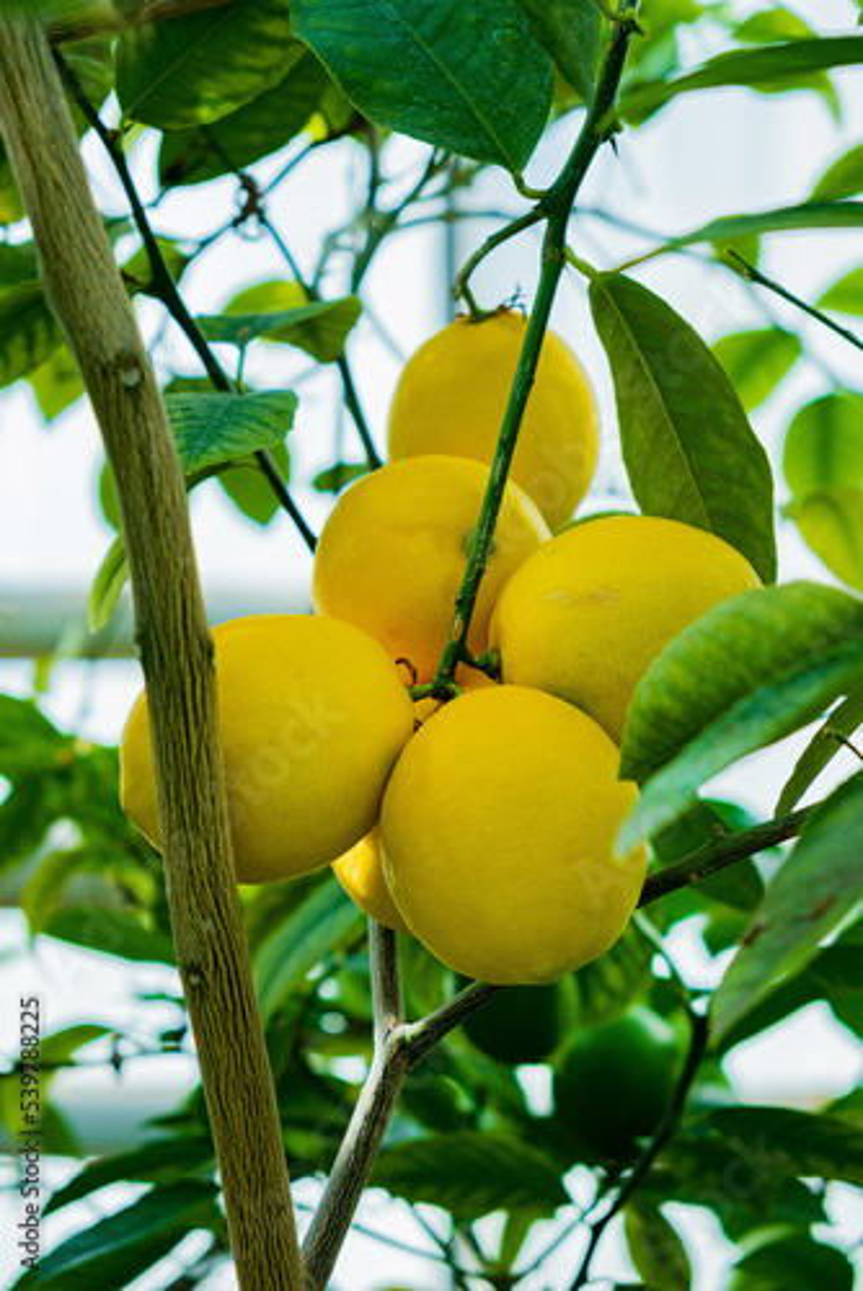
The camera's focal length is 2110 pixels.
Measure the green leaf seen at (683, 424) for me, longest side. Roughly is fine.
~93 millimeters
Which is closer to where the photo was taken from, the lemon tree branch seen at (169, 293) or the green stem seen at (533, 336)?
the green stem
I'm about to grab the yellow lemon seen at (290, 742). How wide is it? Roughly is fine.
~71 millimeters
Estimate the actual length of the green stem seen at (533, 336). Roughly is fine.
~171 millimeters
